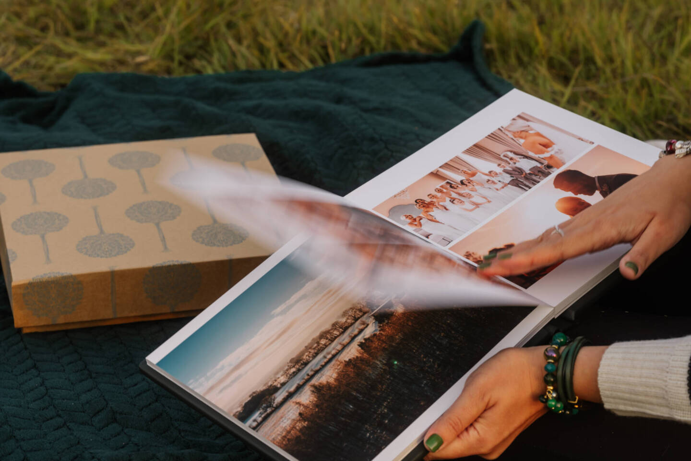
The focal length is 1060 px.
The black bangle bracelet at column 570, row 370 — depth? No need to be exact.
roughly 906 millimeters
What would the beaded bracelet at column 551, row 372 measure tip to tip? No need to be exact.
roughly 66 millimeters
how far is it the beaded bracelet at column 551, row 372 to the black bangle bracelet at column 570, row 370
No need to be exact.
roughly 17 millimeters
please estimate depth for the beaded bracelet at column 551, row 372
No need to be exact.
roughly 907 millimeters
